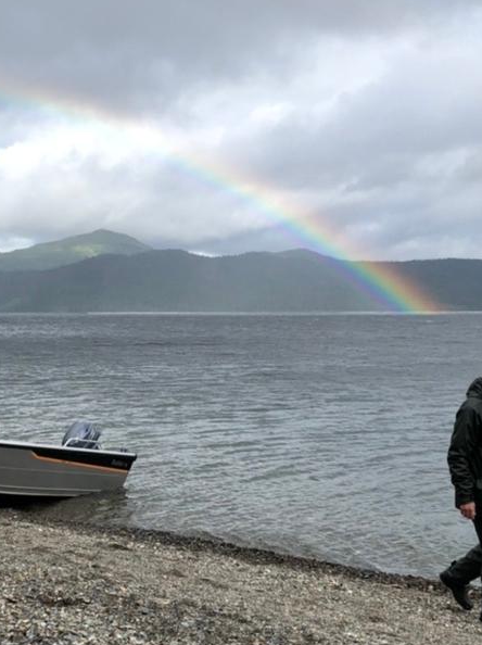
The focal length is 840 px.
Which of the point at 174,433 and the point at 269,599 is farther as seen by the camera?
the point at 174,433

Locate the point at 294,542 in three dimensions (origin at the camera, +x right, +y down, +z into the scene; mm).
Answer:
(1081, 4548, 17225)

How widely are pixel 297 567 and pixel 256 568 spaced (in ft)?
3.00

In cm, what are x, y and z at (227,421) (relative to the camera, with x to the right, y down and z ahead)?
(-61, 424, 3513)

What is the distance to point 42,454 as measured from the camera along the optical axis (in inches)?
736

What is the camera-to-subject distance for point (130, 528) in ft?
58.7

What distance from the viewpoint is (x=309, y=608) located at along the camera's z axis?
11.2m

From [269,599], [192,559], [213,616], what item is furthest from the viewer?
[192,559]

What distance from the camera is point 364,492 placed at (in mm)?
22155

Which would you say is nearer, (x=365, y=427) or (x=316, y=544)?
(x=316, y=544)

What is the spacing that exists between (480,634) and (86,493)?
11.3 meters

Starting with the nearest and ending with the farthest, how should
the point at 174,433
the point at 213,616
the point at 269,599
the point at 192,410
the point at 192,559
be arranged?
the point at 213,616 < the point at 269,599 < the point at 192,559 < the point at 174,433 < the point at 192,410

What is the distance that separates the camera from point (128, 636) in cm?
814

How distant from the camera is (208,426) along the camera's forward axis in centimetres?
3366

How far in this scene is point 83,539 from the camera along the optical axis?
15813mm

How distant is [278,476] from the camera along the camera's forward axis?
23.8 metres

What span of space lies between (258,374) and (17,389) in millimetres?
19918

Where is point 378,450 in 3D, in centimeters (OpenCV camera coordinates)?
(466, 445, 2915)

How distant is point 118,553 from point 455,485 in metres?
6.72

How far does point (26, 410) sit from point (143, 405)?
5803 millimetres

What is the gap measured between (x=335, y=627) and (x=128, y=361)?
224 ft

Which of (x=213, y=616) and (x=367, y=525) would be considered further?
(x=367, y=525)

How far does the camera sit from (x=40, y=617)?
8.43 meters
